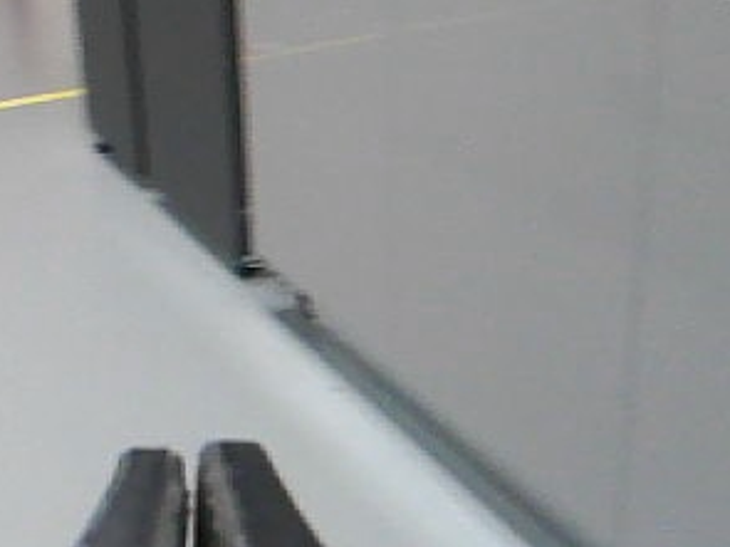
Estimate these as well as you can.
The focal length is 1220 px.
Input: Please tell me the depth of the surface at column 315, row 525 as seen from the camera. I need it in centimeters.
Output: 162.1 centimeters
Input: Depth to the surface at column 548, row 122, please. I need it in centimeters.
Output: 136.9 centimeters
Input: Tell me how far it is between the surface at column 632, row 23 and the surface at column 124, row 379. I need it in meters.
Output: 1.045 meters
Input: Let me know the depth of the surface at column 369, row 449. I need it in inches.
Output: 70.2 inches
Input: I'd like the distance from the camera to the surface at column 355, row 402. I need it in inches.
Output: 74.7 inches
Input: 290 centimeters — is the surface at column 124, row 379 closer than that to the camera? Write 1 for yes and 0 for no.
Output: 1
